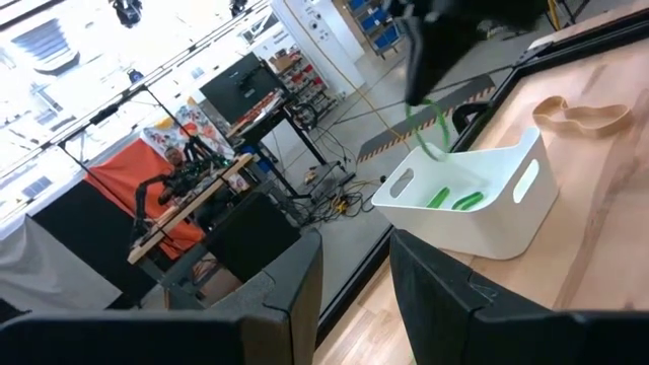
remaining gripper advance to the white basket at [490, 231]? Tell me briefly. Roughly 19.6 centimeters ahead of the tips.
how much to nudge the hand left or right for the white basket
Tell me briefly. Best guess: 15.2 centimeters right.
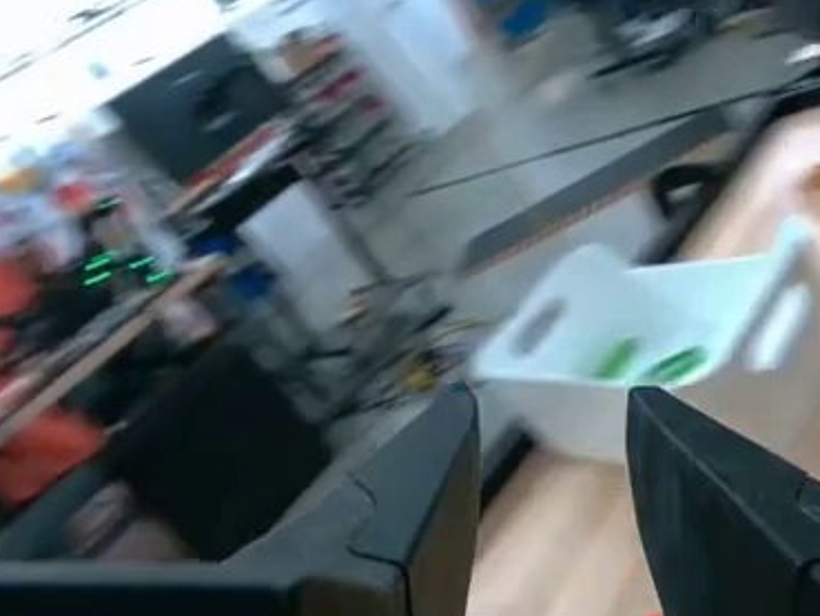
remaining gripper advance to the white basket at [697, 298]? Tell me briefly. Roughly 35.5 centimeters ahead of the tips.
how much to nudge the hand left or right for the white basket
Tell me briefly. Best guess: 12.7 centimeters right.
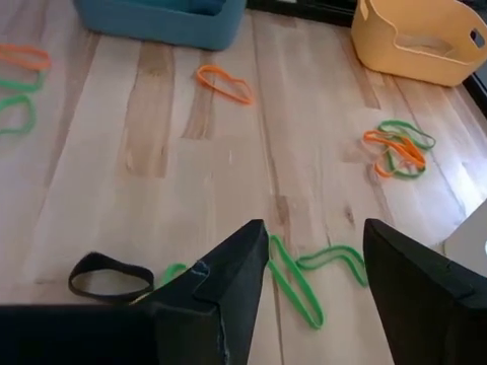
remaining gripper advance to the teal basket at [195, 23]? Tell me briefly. Roughly 32.5 centimeters ahead of the tips.
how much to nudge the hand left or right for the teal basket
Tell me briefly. Best guess: 12.1 centimeters left.
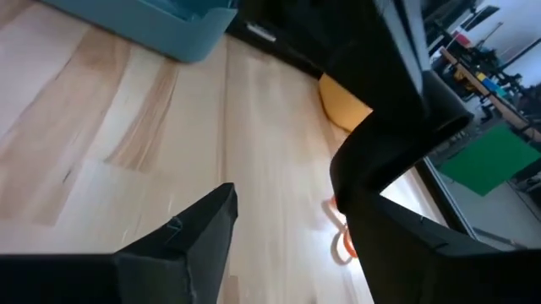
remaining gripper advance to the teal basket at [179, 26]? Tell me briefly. Roughly 19.3 centimeters ahead of the tips.
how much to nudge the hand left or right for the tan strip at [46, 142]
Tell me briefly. Best guess: 15.3 centimeters left.
